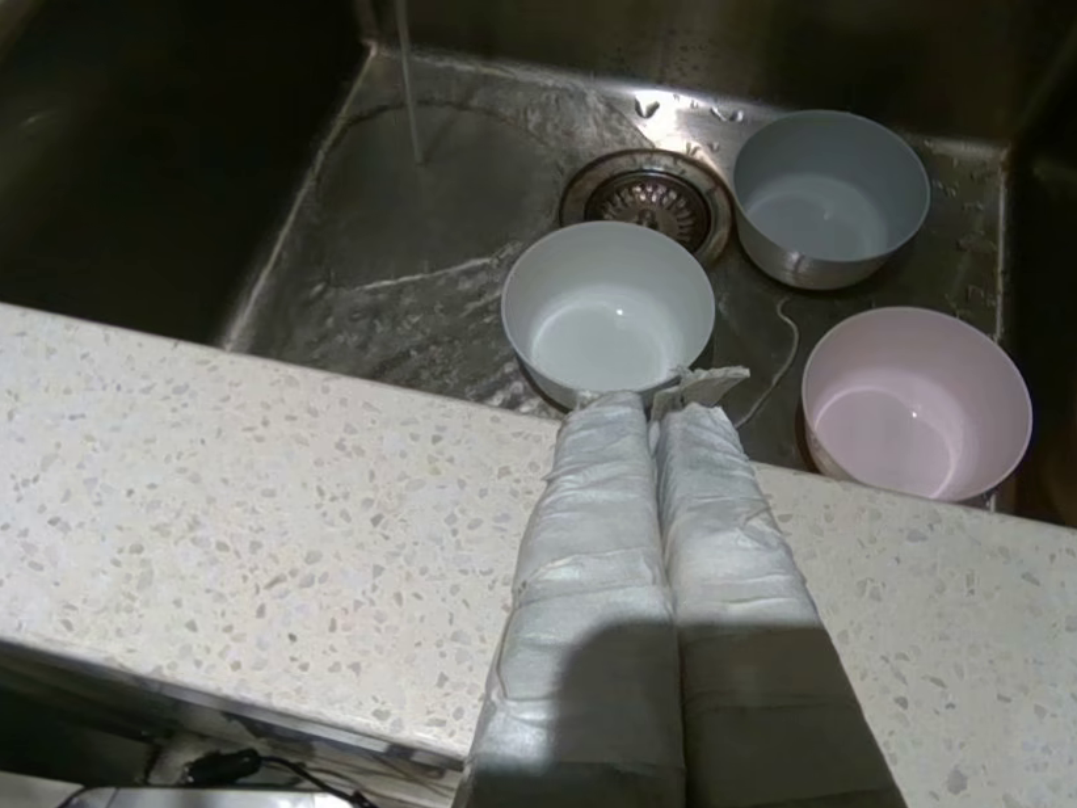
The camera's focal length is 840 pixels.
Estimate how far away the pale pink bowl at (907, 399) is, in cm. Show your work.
Actual span ≈ 13.2 cm
Endpoints: (805, 376), (1031, 427)
Apparent span = √((1031 − 805)² + (427 − 376)²) = 232 px
Distance from the camera = focal length × actual span / apparent span = 840 × 13.2 / 232 = 47.8 cm
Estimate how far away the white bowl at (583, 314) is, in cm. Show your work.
Actual span ≈ 12.7 cm
Endpoints: (505, 329), (712, 290)
Apparent span = √((712 − 505)² + (329 − 290)²) = 211 px
Distance from the camera = focal length × actual span / apparent span = 840 × 12.7 / 211 = 50.6 cm
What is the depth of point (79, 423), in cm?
24.1
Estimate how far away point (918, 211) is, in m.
0.54
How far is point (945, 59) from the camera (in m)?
0.55
